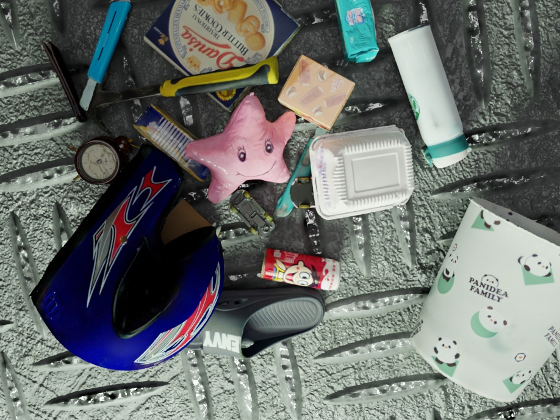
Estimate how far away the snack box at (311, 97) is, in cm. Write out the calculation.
Opposite edges: (287, 79), (342, 109)
Physical size across the view ≈ 10.0 cm
Apparent size = √((342 − 287)² + (109 − 79)²) = 63 px
Focal length ≈ 560 px
Depth = focal length × physical size / apparent size = 560 × 10.0 / 63 = 88.9 cm
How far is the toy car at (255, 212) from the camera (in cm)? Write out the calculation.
Opposite edges: (233, 193), (269, 233)
Physical size across the view ≈ 9.2 cm
Apparent size = √((269 − 233)² + (233 − 193)²) = 54 px
Depth = focal length × physical size / apparent size = 560 × 9.2 / 54 = 95.4 cm
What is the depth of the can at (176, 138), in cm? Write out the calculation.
Opposite edges: (139, 116), (209, 172)
Physical size across the view ≈ 14.7 cm
Apparent size = √((209 − 139)² + (172 − 116)²) = 90 px
Depth = focal length × physical size / apparent size = 560 × 14.7 / 90 = 91.5 cm
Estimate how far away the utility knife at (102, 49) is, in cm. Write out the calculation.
Opposite edges: (121, 1), (84, 109)
Physical size across the view ≈ 18.5 cm
Apparent size = √((121 − 84)² + (109 − 1)²) = 114 px
Depth = focal length × physical size / apparent size = 560 × 18.5 / 114 = 90.9 cm
